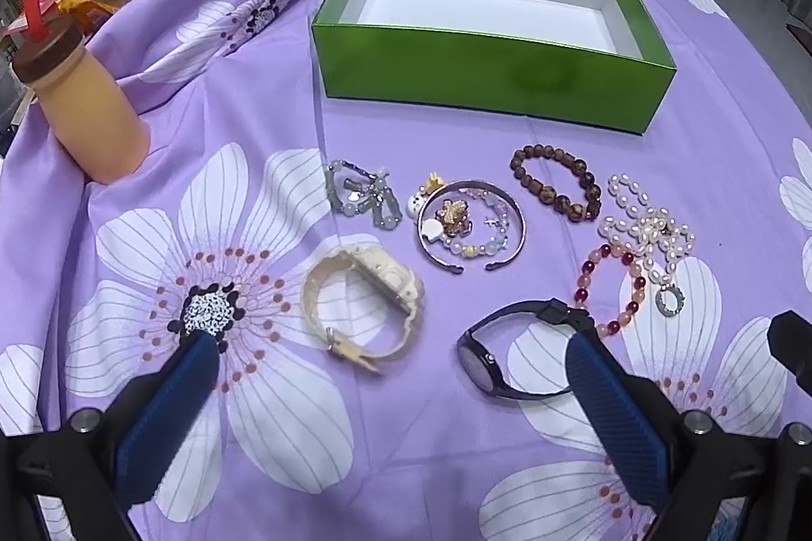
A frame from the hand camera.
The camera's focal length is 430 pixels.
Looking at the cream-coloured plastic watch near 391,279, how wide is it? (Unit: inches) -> 2.7 in.
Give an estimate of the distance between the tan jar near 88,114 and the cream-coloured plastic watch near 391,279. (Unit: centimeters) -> 25.5 cm.
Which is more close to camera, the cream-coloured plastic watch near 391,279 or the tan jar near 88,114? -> The cream-coloured plastic watch.
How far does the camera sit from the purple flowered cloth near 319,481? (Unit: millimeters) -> 190 mm.
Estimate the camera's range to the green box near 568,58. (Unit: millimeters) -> 265 mm.
